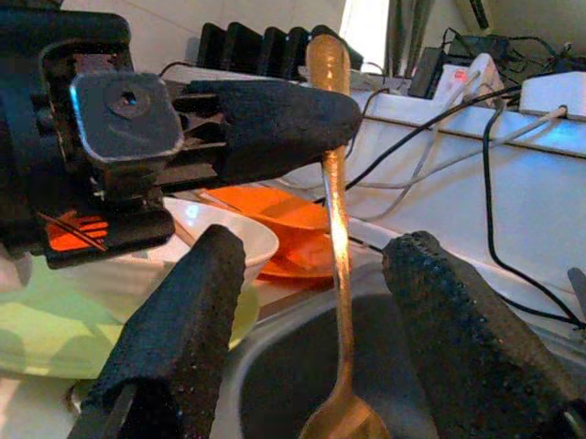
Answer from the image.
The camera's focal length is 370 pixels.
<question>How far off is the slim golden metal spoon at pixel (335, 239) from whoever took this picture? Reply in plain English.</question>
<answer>In camera coordinates, the slim golden metal spoon at pixel (335, 239) has a depth of 13.3 centimeters.</answer>
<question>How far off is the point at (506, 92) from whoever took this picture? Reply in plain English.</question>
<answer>In camera coordinates, the point at (506, 92) has a depth of 47.7 centimeters.</answer>
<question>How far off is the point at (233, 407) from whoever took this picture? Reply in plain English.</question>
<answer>In camera coordinates, the point at (233, 407) has a depth of 20.4 centimeters.</answer>
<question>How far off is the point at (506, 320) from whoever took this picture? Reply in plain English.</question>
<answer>In camera coordinates, the point at (506, 320) has a depth of 6.6 centimeters.</answer>
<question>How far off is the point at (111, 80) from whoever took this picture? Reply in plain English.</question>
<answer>In camera coordinates, the point at (111, 80) has a depth of 7.6 centimeters.</answer>
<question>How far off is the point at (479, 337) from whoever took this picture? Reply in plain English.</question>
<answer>In camera coordinates, the point at (479, 337) has a depth of 6.5 centimeters.</answer>
